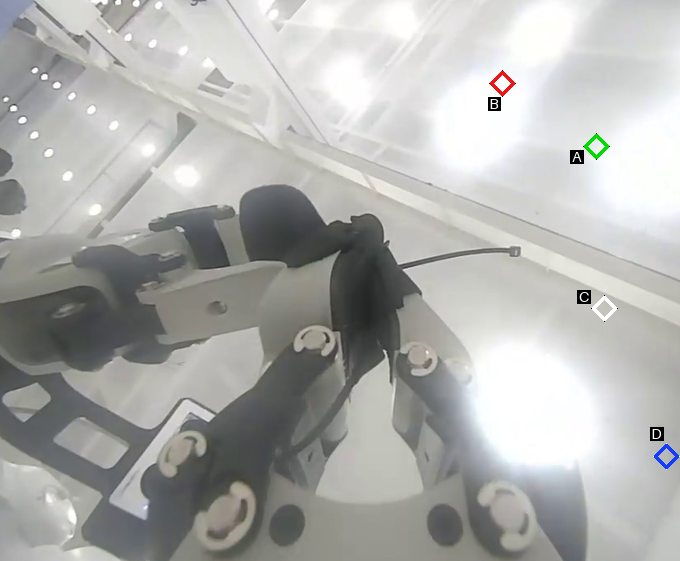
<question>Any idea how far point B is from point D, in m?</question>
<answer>4.50 m</answer>
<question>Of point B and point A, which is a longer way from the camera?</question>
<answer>Point B</answer>
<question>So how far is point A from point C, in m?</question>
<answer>1.82 m</answer>
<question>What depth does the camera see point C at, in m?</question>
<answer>3.92 m</answer>
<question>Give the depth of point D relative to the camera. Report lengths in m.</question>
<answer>3.46 m</answer>
